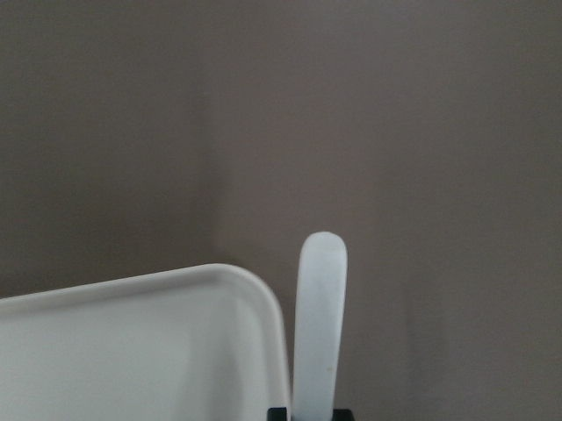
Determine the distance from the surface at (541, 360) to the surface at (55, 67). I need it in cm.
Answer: 27.5
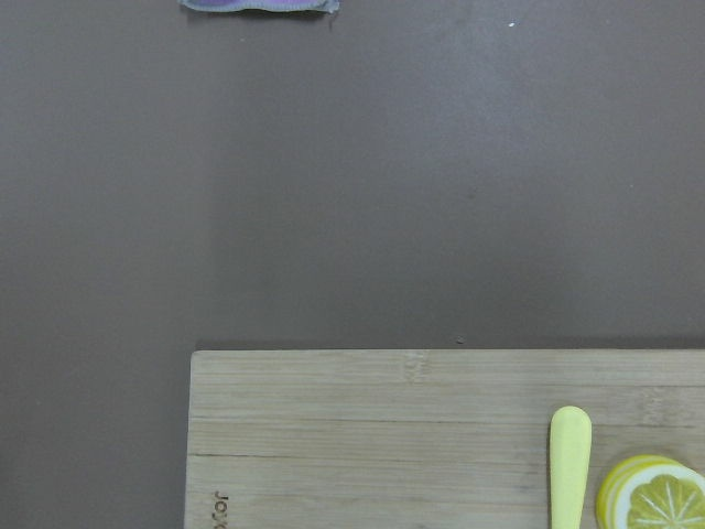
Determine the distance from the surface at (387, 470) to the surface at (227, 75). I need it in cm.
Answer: 29.1
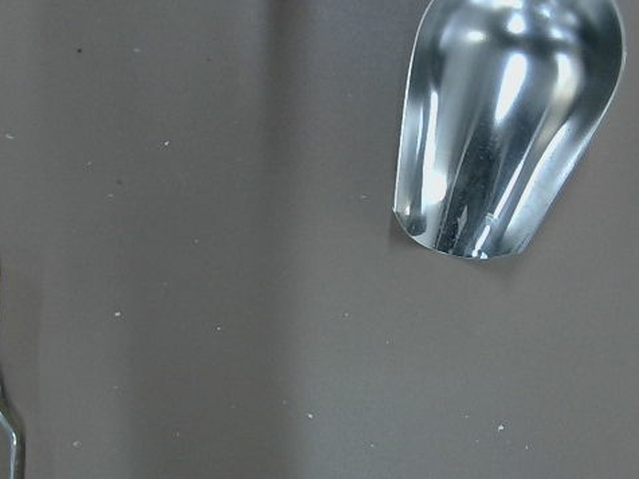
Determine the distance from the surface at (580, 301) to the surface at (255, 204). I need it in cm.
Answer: 18.1
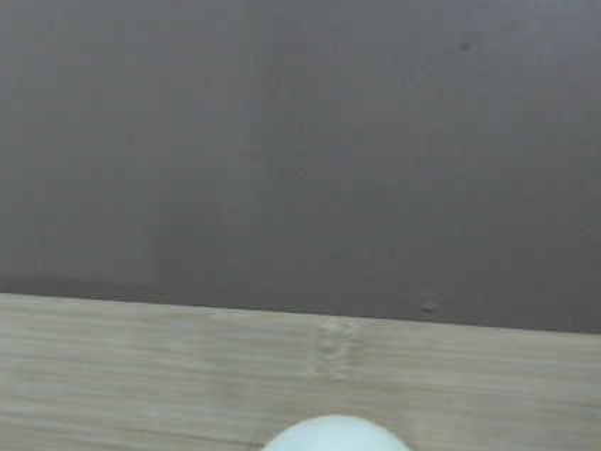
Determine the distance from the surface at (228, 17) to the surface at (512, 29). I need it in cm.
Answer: 10.9
